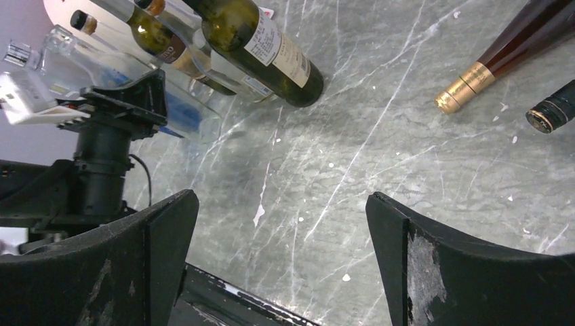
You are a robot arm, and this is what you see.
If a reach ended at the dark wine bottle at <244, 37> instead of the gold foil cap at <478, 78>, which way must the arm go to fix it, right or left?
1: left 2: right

2

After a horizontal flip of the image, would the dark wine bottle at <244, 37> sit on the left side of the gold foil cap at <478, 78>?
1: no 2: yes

1

